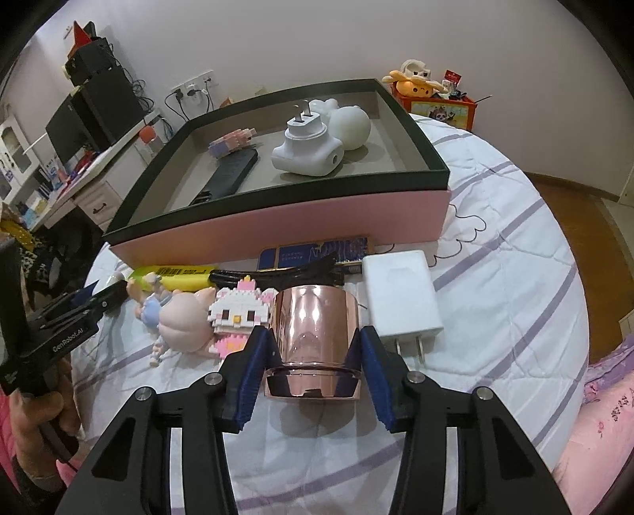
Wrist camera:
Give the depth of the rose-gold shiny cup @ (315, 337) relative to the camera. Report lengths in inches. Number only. 3.9
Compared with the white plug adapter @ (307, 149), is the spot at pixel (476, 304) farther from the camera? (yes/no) no
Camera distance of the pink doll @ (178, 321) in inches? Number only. 5.2
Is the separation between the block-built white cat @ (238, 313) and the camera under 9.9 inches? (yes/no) yes
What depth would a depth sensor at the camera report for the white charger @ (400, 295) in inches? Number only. 4.9
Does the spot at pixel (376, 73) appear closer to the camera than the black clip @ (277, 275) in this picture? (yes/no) no
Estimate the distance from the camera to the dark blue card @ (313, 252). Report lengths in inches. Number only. 6.3
